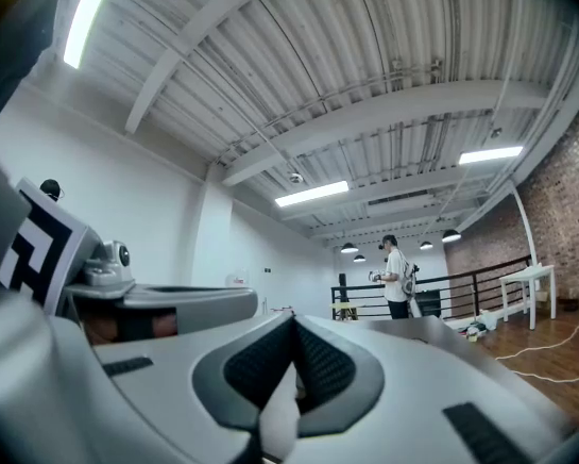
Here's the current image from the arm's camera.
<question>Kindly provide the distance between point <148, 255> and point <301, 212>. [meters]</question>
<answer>3.18 m</answer>
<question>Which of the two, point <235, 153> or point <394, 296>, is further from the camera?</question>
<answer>Point <235, 153></answer>
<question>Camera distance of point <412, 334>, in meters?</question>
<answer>0.69 m</answer>
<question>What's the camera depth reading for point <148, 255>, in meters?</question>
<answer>1.74 m</answer>
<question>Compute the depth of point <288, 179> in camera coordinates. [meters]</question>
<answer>3.14 m</answer>
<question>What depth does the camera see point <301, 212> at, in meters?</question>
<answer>3.93 m</answer>
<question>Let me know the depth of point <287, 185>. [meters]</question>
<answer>3.37 m</answer>
